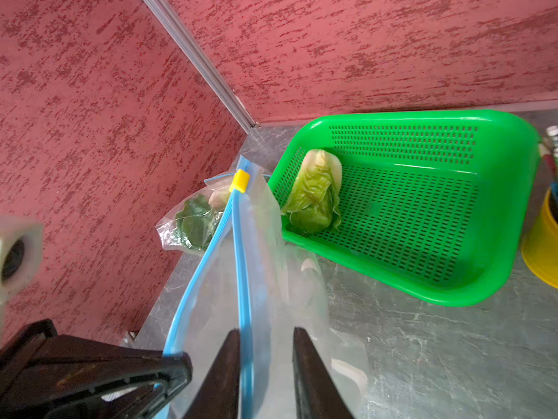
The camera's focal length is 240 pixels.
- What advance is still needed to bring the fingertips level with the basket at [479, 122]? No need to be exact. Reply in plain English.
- 29 cm forward.
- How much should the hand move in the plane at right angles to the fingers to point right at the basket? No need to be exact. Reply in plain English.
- That's 30 cm to the right and 4 cm up.
